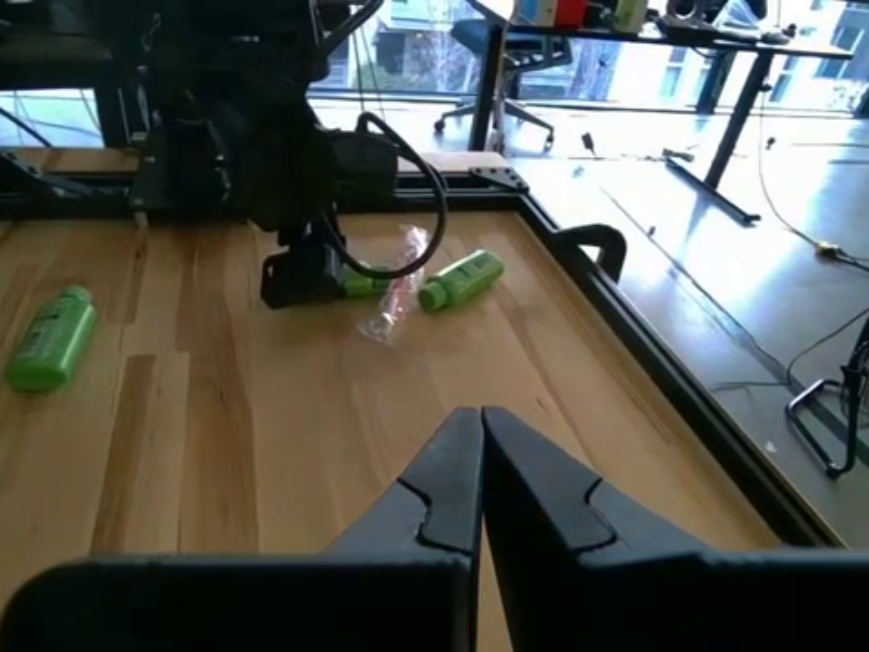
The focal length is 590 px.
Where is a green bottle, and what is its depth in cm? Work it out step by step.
Pixel: (51, 346)
Edge pixels: (29, 328), (81, 354)
Span in the image = √((81 - 29)² + (354 - 328)²) = 58 px
Physical span ≈ 4.2 cm
Distance from the camera = focal length × physical span / span in the image = 590 × 4.2 / 58 = 42.7 cm
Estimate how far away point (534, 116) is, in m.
3.44
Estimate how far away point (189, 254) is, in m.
0.56
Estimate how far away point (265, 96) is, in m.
0.33
